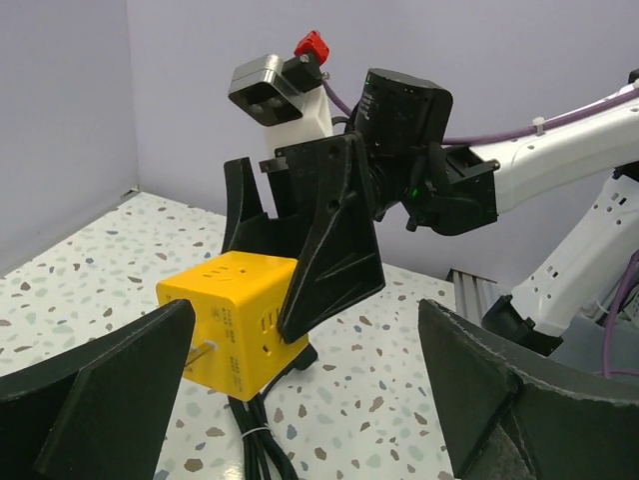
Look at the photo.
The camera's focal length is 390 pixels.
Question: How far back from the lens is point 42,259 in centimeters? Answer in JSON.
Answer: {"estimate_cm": 62.4}

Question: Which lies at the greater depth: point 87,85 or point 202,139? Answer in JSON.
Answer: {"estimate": "point 202,139"}

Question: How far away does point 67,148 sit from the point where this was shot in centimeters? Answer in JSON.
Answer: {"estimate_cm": 67.2}

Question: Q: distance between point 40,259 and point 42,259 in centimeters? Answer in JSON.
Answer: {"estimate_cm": 0.3}

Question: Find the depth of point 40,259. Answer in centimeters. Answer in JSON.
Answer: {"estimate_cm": 62.3}

